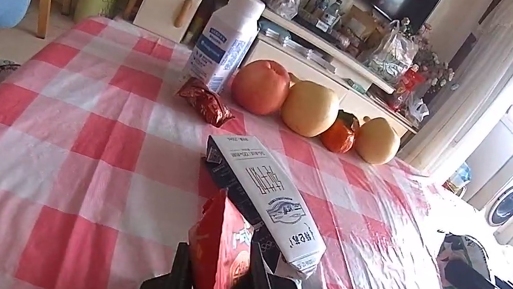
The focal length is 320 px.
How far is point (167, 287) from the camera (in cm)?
9.0
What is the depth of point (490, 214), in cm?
184.1
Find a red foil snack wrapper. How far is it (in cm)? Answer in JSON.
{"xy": [194, 90], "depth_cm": 33.8}
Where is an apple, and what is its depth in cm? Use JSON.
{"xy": [261, 83], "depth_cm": 38.7}
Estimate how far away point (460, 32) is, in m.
1.493
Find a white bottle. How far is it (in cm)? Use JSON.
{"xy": [230, 30], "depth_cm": 32.9}
